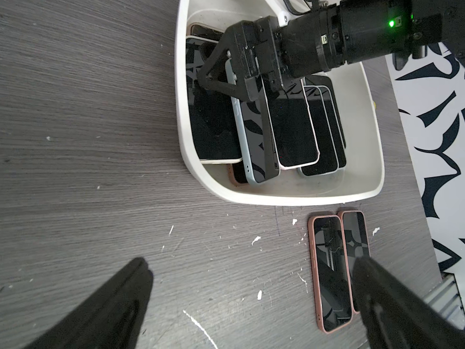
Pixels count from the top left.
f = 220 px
Which way is the pink phone at 329,262 from the fingertips, left or right, and how far, in centimeters? Digits only. Count right as positive. 13.0
Does the pink-cased phone at 312,220 lie left or right of the jaws? right
How much does the wrist need to advance for the fingertips to be even with the pink-cased phone at 312,220, in centimeters? Digits only. 19.4
How far is the pink phone at 329,262 in front of your fingers, counting only the direction they point, in centimeters? Digits only. 16.7
